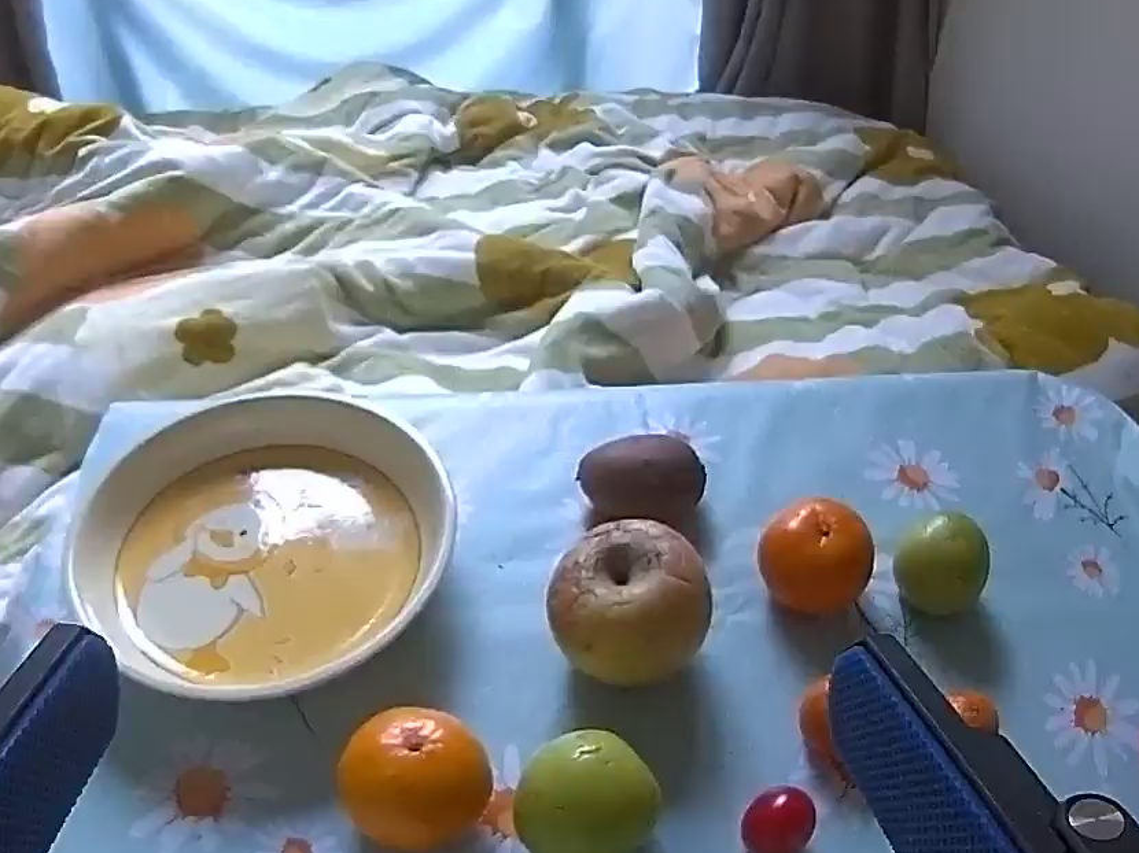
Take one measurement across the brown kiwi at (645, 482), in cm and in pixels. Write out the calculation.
Real size ≈ 6.7 cm
Opposite edges: (577, 482), (706, 482)
Size in pixels = 706 - 577 = 129 px
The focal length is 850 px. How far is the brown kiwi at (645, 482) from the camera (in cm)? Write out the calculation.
Depth = focal length * real size / size in pixels = 850 * 6.7 / 129 = 44.1 cm
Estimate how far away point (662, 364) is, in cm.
78.6
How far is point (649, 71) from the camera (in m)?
1.654
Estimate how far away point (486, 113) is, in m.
1.303
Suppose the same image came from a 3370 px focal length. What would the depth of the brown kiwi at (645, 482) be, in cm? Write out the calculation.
Depth = focal length * real size / size in pixels = 3370 * 6.7 / 129 = 175.0 cm
